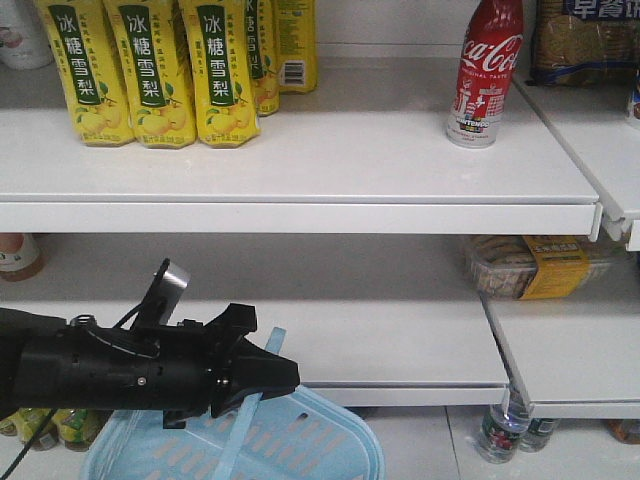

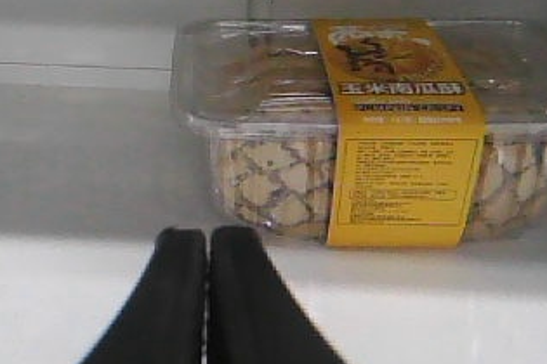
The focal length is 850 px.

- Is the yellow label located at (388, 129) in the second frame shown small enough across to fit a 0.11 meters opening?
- Yes.
